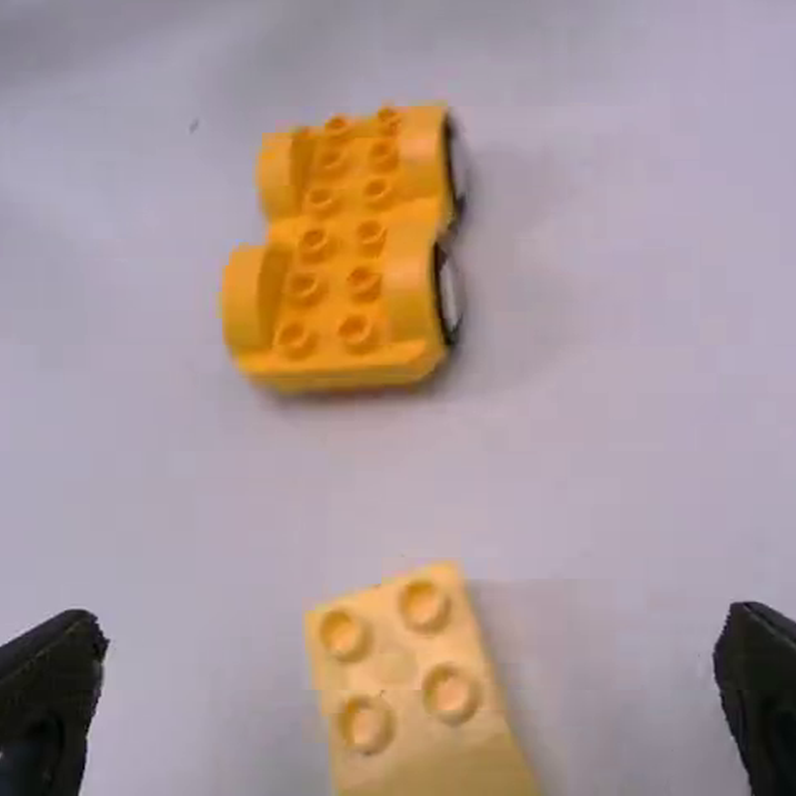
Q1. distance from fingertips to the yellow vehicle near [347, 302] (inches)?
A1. 4 inches

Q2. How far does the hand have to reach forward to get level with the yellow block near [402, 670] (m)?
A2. 0.02 meters

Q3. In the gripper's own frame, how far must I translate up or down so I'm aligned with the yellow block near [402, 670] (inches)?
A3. 1 inch down

